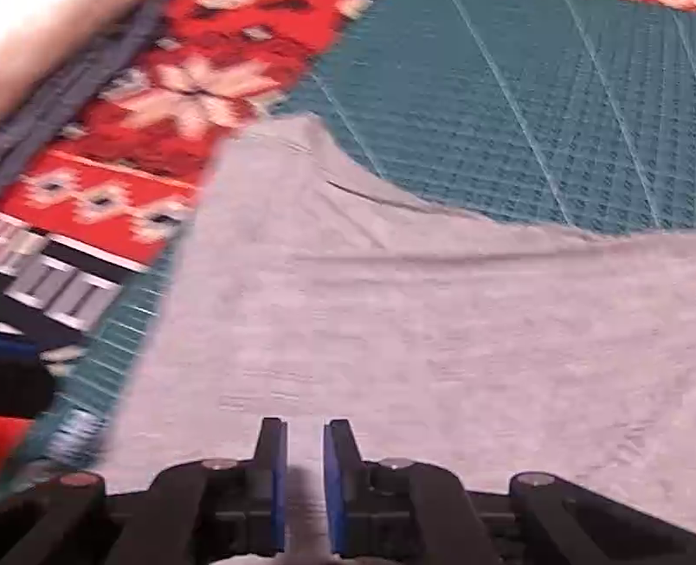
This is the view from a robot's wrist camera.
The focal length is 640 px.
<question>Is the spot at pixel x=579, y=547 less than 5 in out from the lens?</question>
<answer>Yes</answer>
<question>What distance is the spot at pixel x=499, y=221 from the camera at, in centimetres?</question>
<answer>26.7 cm</answer>
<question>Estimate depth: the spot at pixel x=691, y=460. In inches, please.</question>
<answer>6.5 in</answer>
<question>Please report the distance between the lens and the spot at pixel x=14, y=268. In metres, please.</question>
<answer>0.297 m</answer>
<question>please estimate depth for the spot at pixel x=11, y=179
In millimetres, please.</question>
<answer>347 mm</answer>
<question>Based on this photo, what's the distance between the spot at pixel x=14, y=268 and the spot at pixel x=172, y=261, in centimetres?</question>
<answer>9.4 cm</answer>
